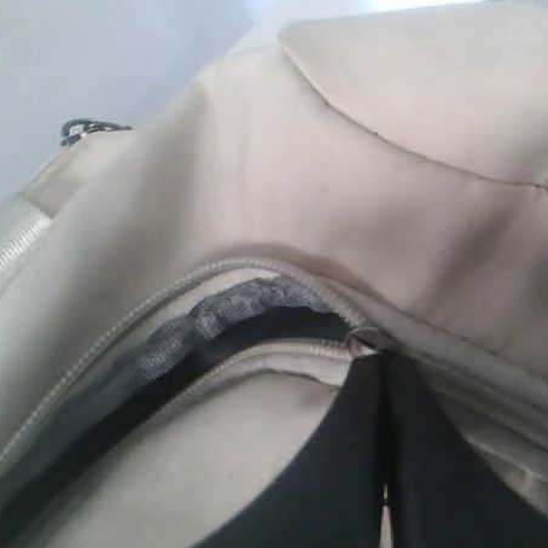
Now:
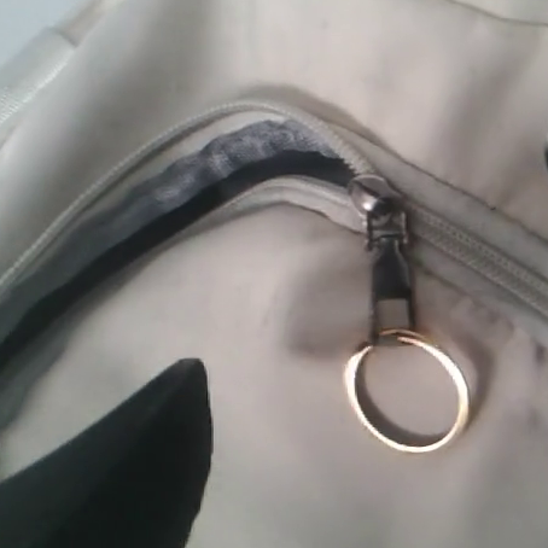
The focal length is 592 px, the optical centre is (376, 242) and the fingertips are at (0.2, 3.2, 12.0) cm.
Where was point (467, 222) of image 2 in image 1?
[469, 367]
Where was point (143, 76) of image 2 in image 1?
[127, 243]
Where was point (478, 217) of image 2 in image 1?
[479, 362]
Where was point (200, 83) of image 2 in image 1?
[185, 246]
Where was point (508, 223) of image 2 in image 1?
[512, 367]
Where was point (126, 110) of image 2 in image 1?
[109, 279]
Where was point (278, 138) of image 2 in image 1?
[267, 295]
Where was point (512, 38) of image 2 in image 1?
[501, 196]
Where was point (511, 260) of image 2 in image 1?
[517, 401]
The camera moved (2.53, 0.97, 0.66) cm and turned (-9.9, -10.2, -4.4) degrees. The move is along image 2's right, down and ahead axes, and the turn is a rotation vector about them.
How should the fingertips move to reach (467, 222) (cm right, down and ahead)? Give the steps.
Same point in image 1: (469, 367)
Lens distortion: small
Corrected for the turn = (469, 367) rotated by (9.9, 10.2, 4.4) degrees = (572, 277)
Parallax in x = 572 − 467 = 105 px
Pixels from centre = 572 − 376 = 196 px
Depth = (focal length × move right − pixels from centre × move ahead) / parallax = (592 × 2.53 − 196 × 0.66) / 105 = (1497.76 − 129.36) / 105 = 1368.4 / 105 = 13.0 cm
Right of the camera = (x − centre x) × depth / focal length = (467 − 376) × 13.0 / 592 = 2.0 cm
Down from the camera = (y − centre y) × depth / focal length = (222 − 242) × 13.0 / 592 = -0.4 cm
Offset = (right, down, depth) − fingertips = (2.0, -0.4, 13.0) − (0.2, 3.2, 12.0) = (1.8, -3.6, 1.0) cm
Between the fingers? no
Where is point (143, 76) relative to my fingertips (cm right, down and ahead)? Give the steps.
Same point in image 1: (127, 243)
Lens distortion: small
Corrected for the turn = (127, 243) rotated by (9.9, 10.2, 4.4) degrees = (245, 128)
Parallax in x = 245 − 143 = 102 px
Pixels from centre = 245 − 376 = -131 px
Depth = (focal length × move right − pixels from centre × move ahead) / parallax = (592 × 2.53 − (-131) × 0.66) / 102 = (1497.76 − (-86.46)) / 102 = 1584.22 / 102 = 15.5 cm
Right of the camera = (x − centre x) × depth / focal length = (143 − 376) × 15.5 / 592 = -6.1 cm
Down from the camera = (y − centre y) × depth / focal length = (76 − 242) × 15.5 / 592 = -4.3 cm
Offset = (right, down, depth) − fingertips = (-6.1, -4.3, 15.5) − (0.2, 3.2, 12.0) = (-6.3, -7.5, 3.5) cm
Between the fingers? no
